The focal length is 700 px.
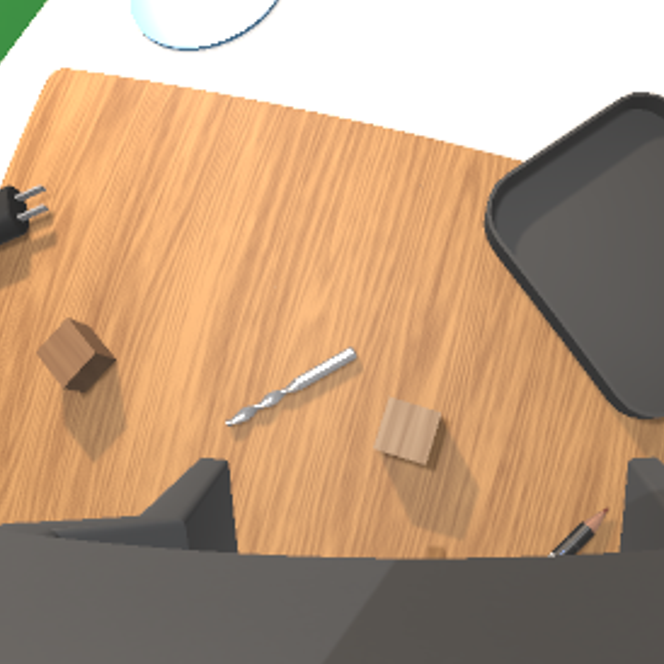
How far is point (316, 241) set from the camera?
362 mm

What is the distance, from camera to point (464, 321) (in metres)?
0.344

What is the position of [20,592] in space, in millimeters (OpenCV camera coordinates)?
(-27, 22, 54)

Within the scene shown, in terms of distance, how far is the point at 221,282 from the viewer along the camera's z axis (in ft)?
1.197

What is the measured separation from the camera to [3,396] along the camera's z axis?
372mm

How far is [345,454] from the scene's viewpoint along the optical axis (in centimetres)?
34.1

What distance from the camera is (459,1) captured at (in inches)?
14.92

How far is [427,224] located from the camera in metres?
0.355

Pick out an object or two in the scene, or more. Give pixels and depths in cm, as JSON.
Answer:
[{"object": "cube", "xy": [408, 430], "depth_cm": 31.5}, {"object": "block", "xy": [76, 355], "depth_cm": 34.2}, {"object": "tray", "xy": [643, 253], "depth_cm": 33.4}]

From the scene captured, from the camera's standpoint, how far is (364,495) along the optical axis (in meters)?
0.337
